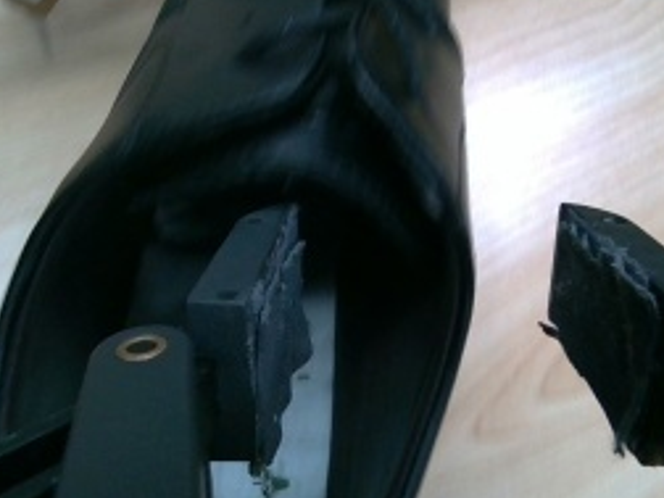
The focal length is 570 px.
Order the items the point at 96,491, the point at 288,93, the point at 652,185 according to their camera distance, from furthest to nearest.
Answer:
the point at 652,185, the point at 288,93, the point at 96,491

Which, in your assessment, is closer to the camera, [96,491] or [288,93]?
[96,491]

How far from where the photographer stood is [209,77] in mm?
112

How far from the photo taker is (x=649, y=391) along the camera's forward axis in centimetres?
7.3

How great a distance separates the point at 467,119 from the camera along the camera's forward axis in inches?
8.78

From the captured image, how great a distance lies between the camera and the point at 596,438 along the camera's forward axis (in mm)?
193

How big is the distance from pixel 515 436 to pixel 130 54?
19.1 centimetres

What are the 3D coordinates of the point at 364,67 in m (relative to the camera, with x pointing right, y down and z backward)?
(0.006, -0.033, -0.104)

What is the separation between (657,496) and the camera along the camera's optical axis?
0.624ft

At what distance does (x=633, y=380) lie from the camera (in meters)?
0.076

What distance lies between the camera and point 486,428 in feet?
0.621

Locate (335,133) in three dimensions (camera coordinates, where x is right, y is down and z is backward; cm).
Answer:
(0.1, -2.1, -10.5)

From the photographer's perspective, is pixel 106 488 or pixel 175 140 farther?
pixel 175 140

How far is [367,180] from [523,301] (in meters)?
0.121

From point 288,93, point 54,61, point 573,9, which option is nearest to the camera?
point 288,93

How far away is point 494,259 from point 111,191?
0.139 m

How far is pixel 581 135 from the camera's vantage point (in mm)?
229

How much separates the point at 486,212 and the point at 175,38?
0.128 m

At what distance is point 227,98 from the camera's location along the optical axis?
106mm

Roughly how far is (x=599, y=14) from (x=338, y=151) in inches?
8.19

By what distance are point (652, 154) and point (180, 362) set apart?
0.229 meters

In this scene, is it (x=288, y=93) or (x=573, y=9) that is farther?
(x=573, y=9)

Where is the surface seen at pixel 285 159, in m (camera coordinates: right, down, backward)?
(-0.008, -0.016, -0.104)
